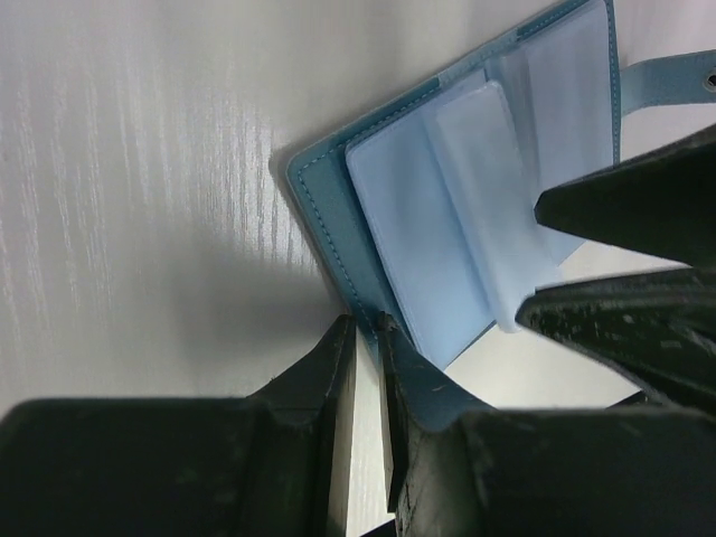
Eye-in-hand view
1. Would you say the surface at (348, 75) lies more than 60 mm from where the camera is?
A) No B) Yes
B)
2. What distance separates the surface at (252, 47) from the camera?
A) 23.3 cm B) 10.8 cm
B)
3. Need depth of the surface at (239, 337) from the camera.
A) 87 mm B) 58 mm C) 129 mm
C)
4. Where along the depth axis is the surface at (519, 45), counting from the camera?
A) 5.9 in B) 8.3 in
A)
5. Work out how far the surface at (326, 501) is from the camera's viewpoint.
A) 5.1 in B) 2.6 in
B)
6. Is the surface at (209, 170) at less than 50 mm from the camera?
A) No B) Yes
A)
